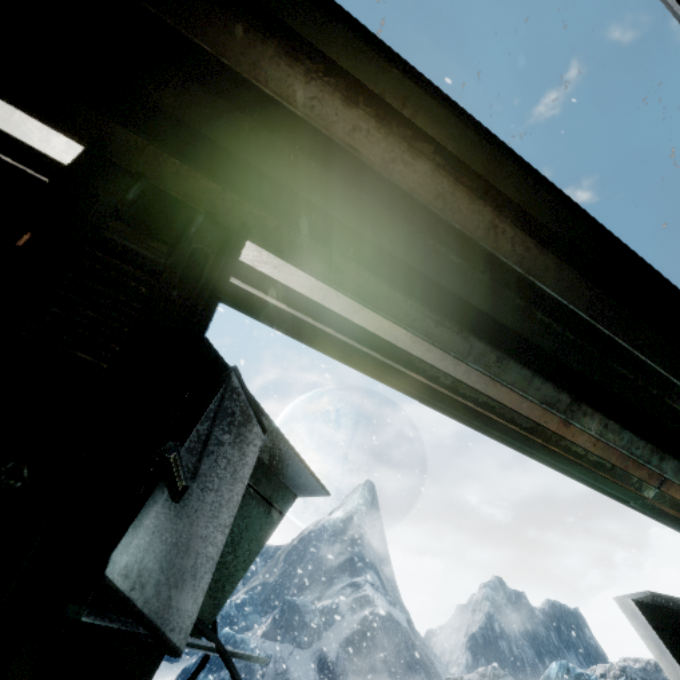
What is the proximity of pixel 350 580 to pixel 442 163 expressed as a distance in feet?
205

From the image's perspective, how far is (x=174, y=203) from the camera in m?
0.80

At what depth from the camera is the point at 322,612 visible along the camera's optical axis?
46.9m

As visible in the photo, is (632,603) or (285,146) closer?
(285,146)

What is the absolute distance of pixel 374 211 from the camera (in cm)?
103

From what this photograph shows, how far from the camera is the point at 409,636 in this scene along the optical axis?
44909mm

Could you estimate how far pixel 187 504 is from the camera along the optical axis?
101 cm

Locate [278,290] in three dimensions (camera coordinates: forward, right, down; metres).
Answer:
(1.01, -0.15, -0.12)

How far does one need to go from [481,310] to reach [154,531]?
962 mm

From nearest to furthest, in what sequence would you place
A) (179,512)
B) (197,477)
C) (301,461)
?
(179,512), (197,477), (301,461)

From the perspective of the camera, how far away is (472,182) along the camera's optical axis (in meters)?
1.09

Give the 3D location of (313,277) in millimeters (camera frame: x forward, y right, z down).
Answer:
(1023, -64, -152)

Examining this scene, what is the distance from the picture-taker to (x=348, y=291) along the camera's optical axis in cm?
106

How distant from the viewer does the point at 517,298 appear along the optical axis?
120cm

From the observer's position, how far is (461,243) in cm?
112

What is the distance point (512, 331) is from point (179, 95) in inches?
39.7

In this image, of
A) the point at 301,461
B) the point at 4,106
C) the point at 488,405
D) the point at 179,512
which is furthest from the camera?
the point at 301,461

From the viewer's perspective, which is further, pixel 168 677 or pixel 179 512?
pixel 168 677

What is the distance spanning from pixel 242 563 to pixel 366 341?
99 centimetres

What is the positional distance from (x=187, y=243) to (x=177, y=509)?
61 centimetres

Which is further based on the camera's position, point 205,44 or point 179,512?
point 179,512

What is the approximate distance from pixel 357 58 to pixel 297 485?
1.58 meters

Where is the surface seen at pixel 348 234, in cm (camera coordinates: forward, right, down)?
(103, 2, -25)
